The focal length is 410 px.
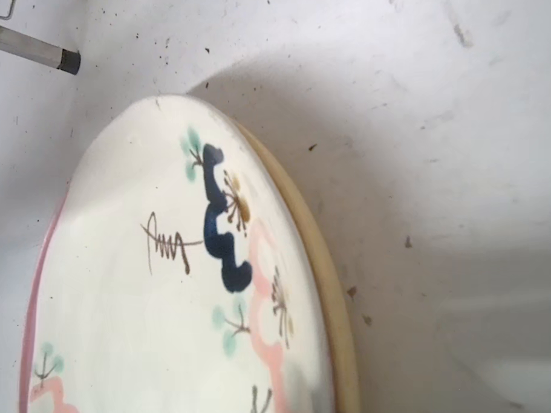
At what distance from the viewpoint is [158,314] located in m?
0.172

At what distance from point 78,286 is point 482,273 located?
0.188 m

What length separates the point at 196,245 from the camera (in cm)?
15.1

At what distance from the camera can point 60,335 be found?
215 mm

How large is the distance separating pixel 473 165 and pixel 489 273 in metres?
0.027

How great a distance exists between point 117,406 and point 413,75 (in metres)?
0.179

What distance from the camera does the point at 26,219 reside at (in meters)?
0.390

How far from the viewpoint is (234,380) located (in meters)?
0.132

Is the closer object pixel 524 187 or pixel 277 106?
pixel 524 187

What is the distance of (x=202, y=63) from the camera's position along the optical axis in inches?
7.88

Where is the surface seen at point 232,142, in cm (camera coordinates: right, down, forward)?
(-1.2, -1.7, 11.6)

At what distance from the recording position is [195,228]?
0.152 meters

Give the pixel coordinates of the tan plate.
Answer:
[335, 302]

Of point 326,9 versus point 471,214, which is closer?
point 471,214

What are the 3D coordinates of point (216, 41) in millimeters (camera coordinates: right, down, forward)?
(-27, -73, 193)

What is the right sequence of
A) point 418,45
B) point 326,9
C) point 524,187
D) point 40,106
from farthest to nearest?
point 40,106 → point 326,9 → point 418,45 → point 524,187

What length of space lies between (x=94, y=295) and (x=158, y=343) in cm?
5.6

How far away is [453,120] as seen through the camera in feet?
0.360
